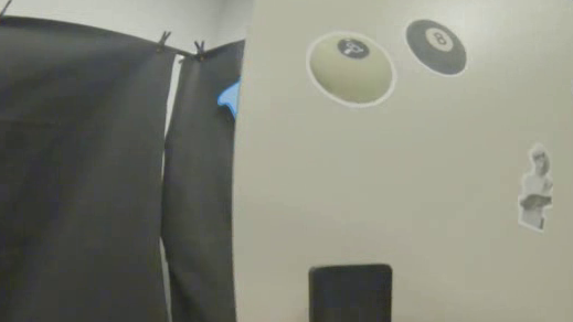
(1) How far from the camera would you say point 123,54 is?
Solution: Around 1.162 m.
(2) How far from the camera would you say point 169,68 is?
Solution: Around 1.282 m.
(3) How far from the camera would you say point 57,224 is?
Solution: Around 0.890 m.
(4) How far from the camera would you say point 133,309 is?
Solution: Around 0.936 m.
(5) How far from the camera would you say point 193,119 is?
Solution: Around 1.208 m.
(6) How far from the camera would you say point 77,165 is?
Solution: Around 0.979 m.
